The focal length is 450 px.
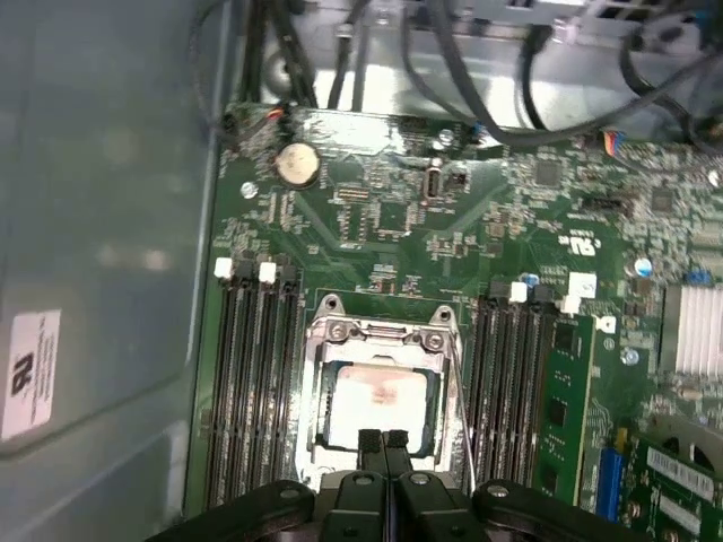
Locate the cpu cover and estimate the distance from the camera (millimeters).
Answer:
(384, 334), 214 millimeters

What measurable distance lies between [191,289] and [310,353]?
6.4cm

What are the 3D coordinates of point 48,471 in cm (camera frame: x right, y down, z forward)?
(-8.5, 5.4, 12.2)

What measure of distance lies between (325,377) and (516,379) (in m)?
0.092

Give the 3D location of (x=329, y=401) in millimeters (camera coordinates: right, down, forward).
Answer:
(-14, 61, 217)

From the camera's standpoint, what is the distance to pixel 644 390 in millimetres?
218

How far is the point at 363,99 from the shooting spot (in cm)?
23.7

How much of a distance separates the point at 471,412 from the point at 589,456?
6.3 cm

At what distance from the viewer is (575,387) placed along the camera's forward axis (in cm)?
19.1

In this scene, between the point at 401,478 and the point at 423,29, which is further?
the point at 423,29

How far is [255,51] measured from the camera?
0.782 feet

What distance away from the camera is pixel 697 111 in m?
0.230

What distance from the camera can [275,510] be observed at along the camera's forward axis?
9.8 cm

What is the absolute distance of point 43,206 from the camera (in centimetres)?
10.9

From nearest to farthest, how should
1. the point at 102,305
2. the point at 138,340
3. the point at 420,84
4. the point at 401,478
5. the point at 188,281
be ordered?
the point at 401,478 < the point at 102,305 < the point at 138,340 < the point at 188,281 < the point at 420,84

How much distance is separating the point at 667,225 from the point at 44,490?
0.272 m

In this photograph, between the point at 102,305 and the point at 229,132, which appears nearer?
the point at 102,305

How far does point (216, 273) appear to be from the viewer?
204 mm
